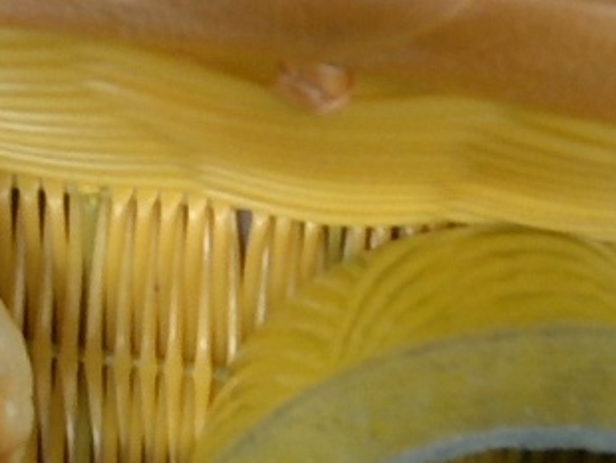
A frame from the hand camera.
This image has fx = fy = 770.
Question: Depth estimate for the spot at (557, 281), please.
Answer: 114 mm

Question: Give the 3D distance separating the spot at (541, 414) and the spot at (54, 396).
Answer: 100 mm

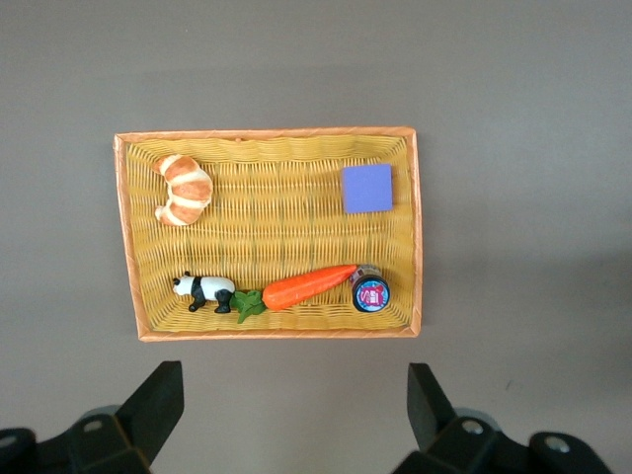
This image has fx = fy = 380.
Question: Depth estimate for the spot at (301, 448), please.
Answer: 619 mm

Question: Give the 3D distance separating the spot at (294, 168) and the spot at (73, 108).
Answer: 332 mm

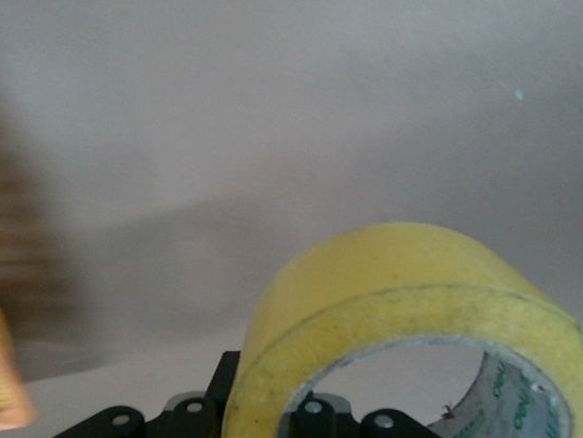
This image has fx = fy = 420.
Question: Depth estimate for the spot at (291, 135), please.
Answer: 322 mm

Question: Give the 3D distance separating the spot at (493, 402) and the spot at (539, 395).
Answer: 33 mm

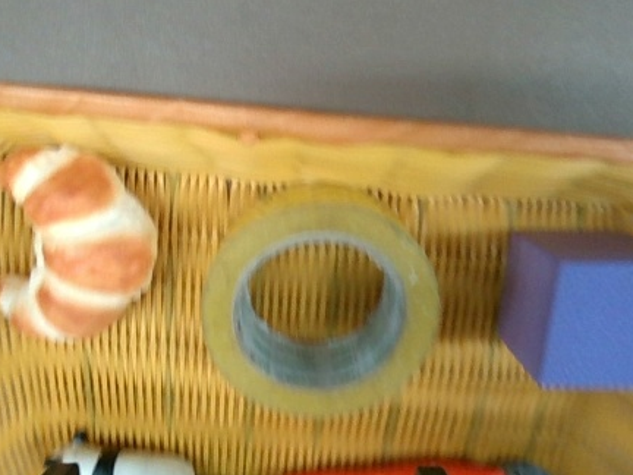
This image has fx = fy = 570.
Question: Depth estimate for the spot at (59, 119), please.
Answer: 242 mm

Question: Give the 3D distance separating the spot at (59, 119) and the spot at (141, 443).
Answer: 199 mm

